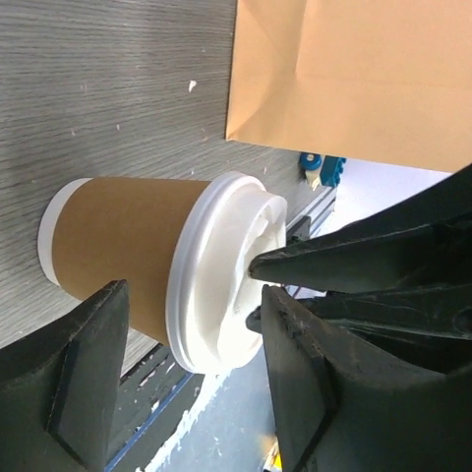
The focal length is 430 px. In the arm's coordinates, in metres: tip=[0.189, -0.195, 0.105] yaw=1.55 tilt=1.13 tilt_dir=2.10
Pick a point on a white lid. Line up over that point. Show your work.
White lid: pixel (233, 228)
Where the gripper would land: (181, 286)
Offset right in the image ≈ 0.023 m
Offset up in the image ≈ 0.016 m
Image right, in the arm's axes = (cos(yaw), sin(yaw)) = (cos(1.55), sin(1.55)) = (0.021, 1.000)
Image up, in the arm's axes = (-sin(yaw), cos(yaw)) = (-1.000, 0.021)
Move = offset right · image right + offset up · image up = 0.023 · (0.021, 1.000) + 0.016 · (-1.000, 0.021) = (-0.016, 0.023) m
New position = tip + move = (0.189, -0.195) + (-0.016, 0.023) = (0.173, -0.172) m
Distance to move = √((-0.016)² + 0.023²) = 0.028 m
Lined up before moving (within 0.02 m)? 0.028 ≥ 0.02, so no
